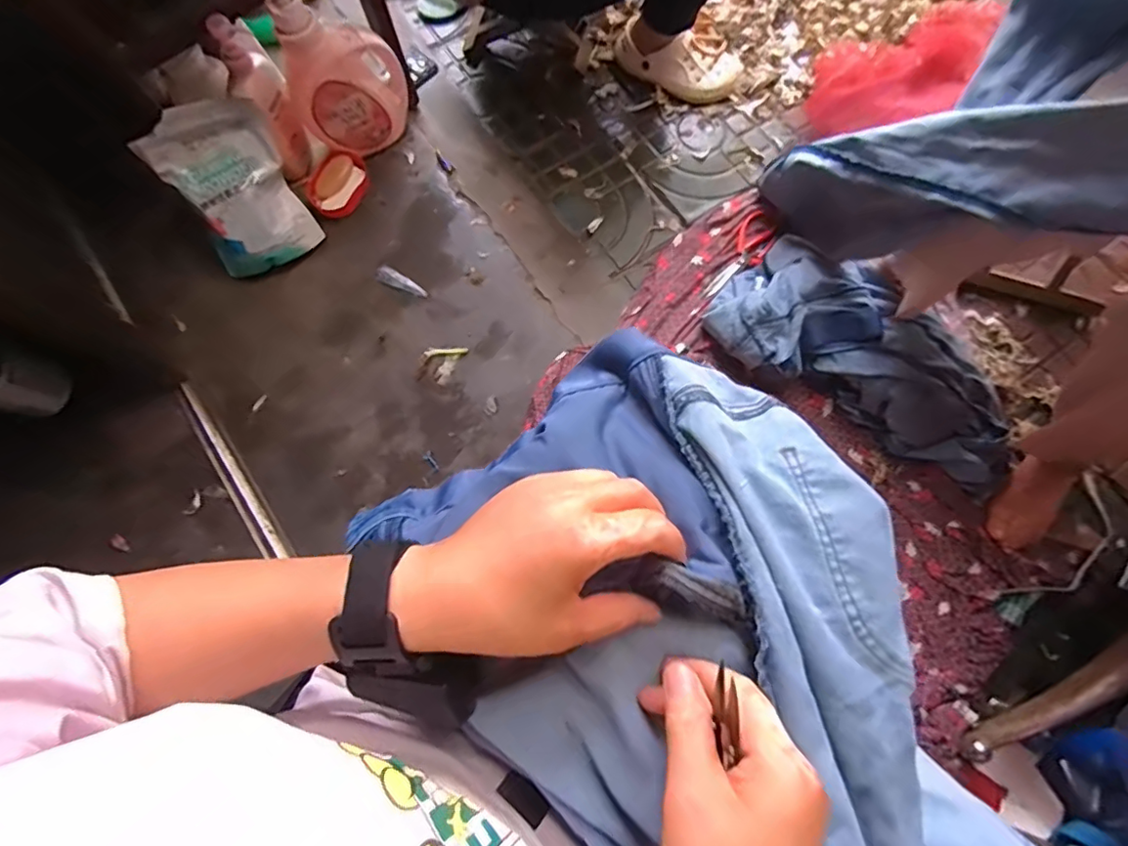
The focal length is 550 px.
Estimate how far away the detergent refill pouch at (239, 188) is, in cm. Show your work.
Opposite edges: (176, 105), (295, 260)
True size ~ 30.7 cm
Size in the image = sqrt((295 - 176)**2 + (260 - 105)**2) = 195 px
Depth = focal length * true size / size in the image = 550 * 30.7 / 195 = 86.6 cm
